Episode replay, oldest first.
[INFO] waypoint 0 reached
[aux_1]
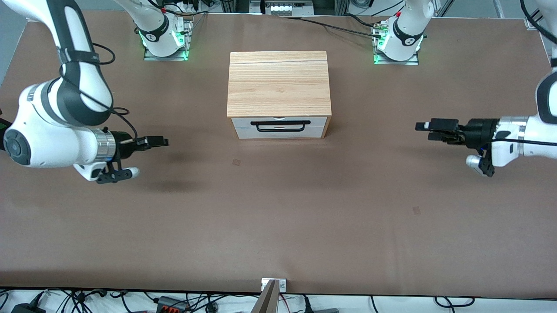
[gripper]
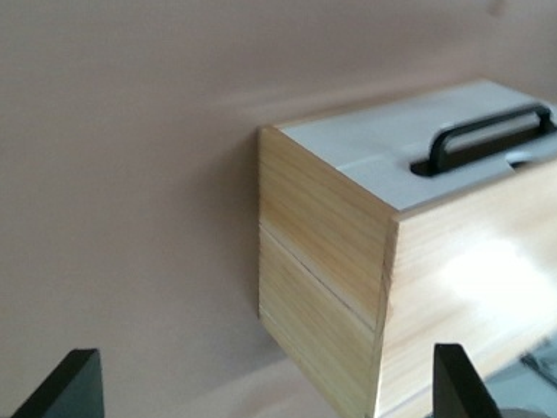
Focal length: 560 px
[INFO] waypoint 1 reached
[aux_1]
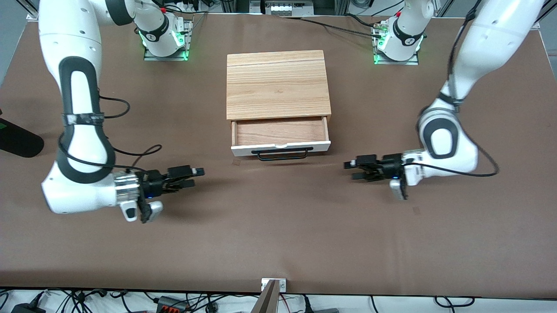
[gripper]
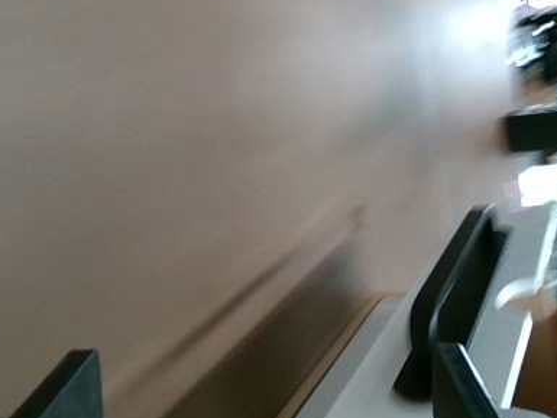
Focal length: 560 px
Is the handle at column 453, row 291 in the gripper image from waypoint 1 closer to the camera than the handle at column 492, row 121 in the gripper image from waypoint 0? Yep.
